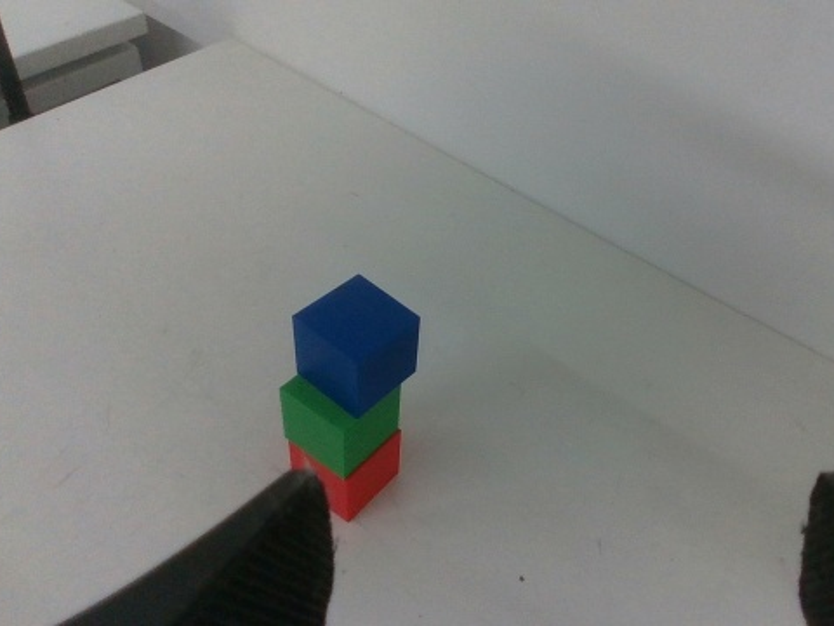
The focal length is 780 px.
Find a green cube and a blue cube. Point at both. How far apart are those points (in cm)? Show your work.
Green cube: at (339, 437), depth ≈ 45.4 cm
Blue cube: at (353, 329), depth ≈ 43.9 cm
Gap across the image ≈ 6.3 cm
Depth gap = 45.4 − 43.9 = 1.5 cm
Total distance = √(gap across the image² + depth gap²) = √(6.3² + 1.5²) = 6.5 cm
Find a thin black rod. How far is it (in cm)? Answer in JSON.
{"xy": [2, 68], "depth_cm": 78.2}
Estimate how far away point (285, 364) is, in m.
0.594
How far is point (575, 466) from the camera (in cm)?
57.5
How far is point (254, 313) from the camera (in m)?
0.624
